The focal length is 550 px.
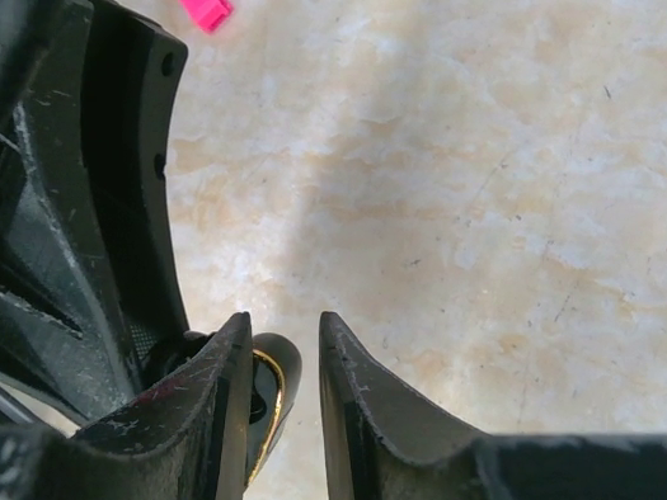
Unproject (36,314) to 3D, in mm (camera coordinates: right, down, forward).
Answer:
(-79, 17, 141)

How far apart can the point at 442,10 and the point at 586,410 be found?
0.256m

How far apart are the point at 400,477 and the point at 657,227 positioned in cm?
30.1

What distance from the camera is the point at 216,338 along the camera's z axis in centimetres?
12.1

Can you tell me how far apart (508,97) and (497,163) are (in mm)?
41

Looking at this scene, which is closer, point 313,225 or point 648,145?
point 648,145

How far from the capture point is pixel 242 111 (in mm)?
402

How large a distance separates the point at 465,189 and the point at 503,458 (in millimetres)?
313

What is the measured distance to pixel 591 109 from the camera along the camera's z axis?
318 millimetres

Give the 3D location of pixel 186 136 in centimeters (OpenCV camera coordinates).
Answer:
(-11.4, -8.8, 41.7)

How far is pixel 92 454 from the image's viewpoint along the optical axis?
0.127ft

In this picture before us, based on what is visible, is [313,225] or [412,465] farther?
[313,225]

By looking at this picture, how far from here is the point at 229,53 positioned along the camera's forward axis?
41.4 cm

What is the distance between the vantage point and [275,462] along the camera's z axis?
353 mm

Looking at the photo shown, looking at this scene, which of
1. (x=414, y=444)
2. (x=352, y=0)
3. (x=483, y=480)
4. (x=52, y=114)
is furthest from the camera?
(x=352, y=0)

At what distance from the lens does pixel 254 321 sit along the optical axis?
373 millimetres

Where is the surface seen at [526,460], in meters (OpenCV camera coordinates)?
(0.012, 0.013, 0.034)

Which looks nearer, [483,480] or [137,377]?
[483,480]

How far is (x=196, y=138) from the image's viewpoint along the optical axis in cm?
41.4

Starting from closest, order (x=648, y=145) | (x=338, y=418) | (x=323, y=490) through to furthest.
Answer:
1. (x=338, y=418)
2. (x=648, y=145)
3. (x=323, y=490)

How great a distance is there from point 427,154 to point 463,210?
43mm

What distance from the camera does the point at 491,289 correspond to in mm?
322

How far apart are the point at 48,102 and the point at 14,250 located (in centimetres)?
4.2
